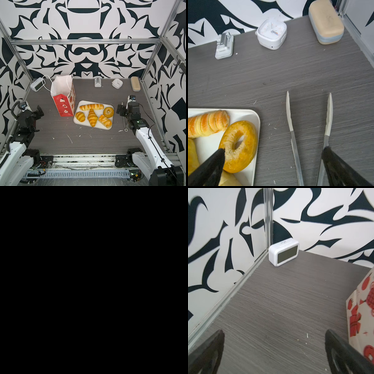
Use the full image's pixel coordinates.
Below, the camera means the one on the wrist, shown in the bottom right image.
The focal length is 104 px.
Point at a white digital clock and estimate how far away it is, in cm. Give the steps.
Position in the image: (284, 254)
Edge pixels: (268, 258), (298, 243)
Size in the image = √((298 − 268)² + (258 − 243)²) = 34 px
Real size ≈ 14.1 cm
Distance = focal length × real size / size in the image = 104 × 14.1 / 34 = 43.1 cm
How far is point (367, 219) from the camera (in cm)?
39.5
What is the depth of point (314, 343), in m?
0.252
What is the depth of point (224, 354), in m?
0.235
